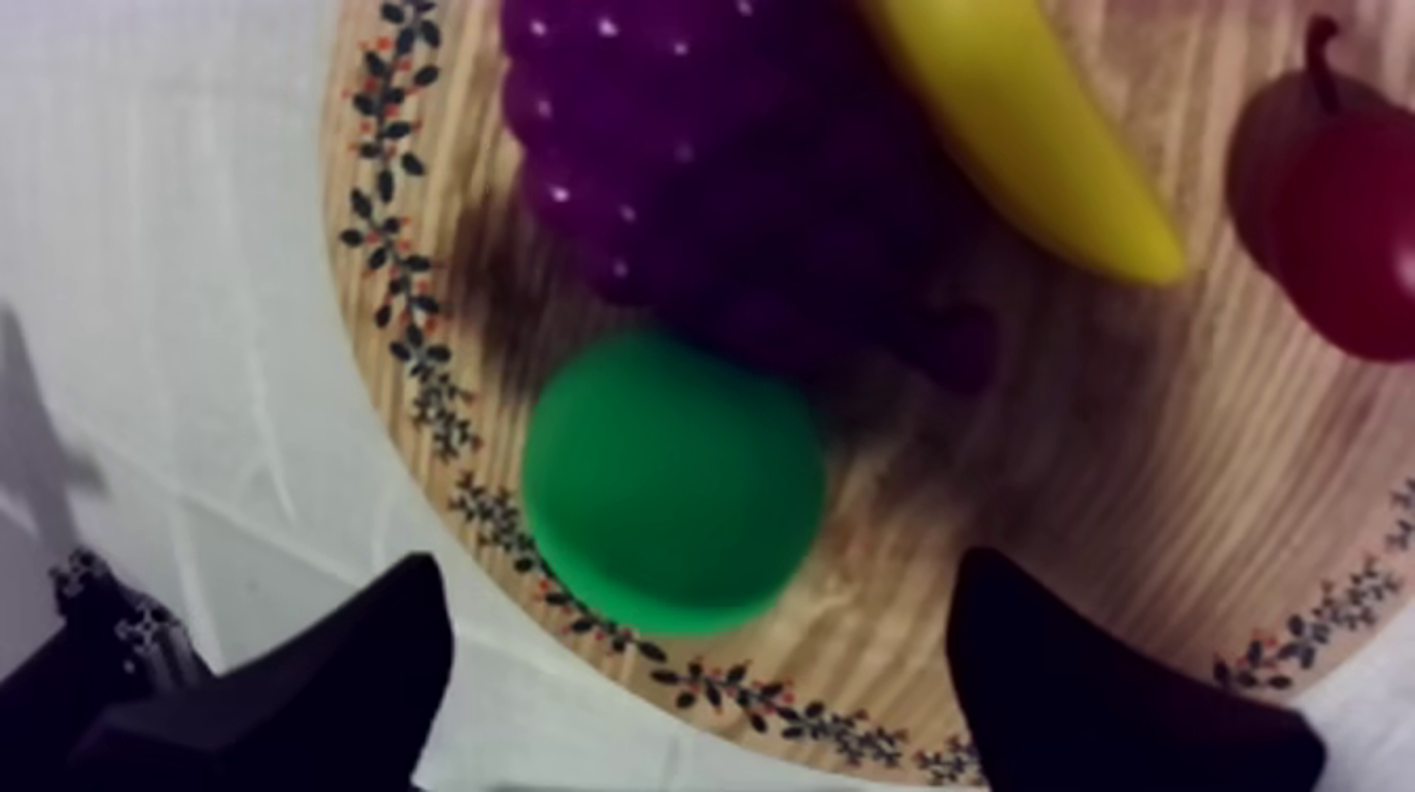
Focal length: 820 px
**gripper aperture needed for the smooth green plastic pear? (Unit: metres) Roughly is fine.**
0.06 m

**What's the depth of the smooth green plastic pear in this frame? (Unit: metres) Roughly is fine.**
0.15 m

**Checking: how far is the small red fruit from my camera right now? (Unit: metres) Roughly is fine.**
0.11 m

